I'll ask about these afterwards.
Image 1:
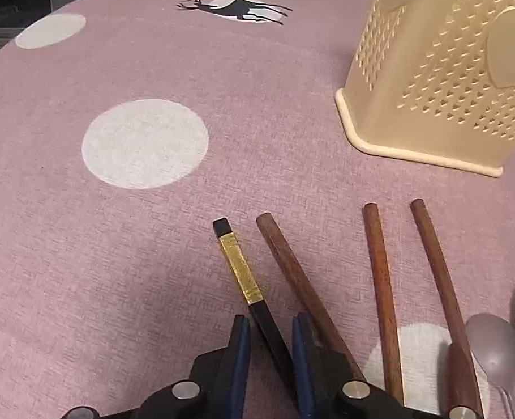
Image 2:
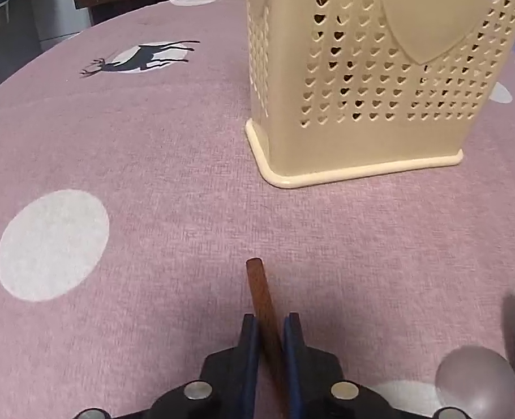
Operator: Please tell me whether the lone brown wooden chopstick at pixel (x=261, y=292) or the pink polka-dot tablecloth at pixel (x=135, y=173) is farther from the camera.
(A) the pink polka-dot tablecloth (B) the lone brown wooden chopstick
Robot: (A)
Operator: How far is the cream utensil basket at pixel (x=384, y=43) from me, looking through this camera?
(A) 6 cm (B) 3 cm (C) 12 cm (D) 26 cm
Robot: (C)
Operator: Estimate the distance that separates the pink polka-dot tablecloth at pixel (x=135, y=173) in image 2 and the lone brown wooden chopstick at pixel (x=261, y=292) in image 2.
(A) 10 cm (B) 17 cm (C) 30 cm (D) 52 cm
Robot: (A)
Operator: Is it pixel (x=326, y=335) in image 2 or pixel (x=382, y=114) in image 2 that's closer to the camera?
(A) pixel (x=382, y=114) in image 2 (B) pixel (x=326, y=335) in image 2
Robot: (B)
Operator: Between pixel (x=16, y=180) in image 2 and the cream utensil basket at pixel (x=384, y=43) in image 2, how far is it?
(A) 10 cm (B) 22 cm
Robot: (B)
